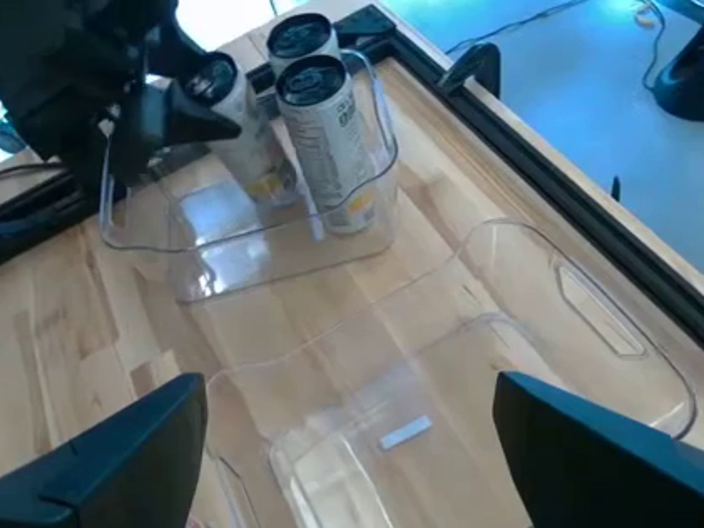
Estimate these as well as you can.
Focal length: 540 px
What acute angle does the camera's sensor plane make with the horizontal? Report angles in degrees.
36

